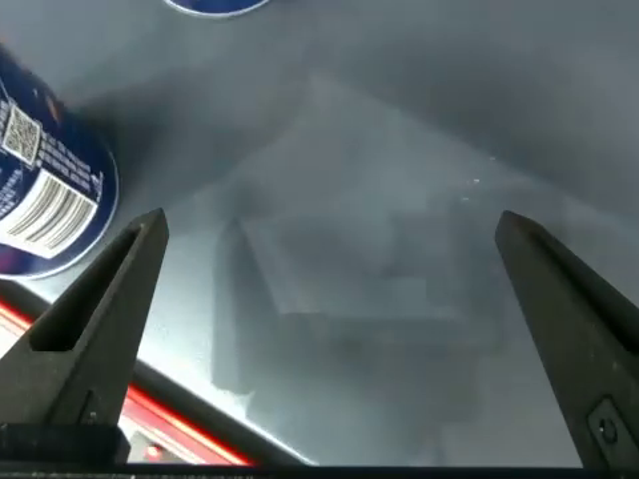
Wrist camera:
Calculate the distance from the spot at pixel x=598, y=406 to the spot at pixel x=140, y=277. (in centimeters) 9.7 centimeters
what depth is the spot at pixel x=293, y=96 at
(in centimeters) 17.4 centimeters
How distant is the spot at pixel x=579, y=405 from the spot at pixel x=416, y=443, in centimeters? 7.2 centimeters
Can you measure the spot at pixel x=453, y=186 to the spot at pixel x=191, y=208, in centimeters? 10.1 centimeters
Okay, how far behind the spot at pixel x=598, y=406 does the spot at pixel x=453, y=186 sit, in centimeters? 8.8 centimeters
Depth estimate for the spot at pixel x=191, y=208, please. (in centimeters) 16.4 centimeters
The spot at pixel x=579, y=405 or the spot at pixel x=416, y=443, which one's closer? the spot at pixel x=579, y=405
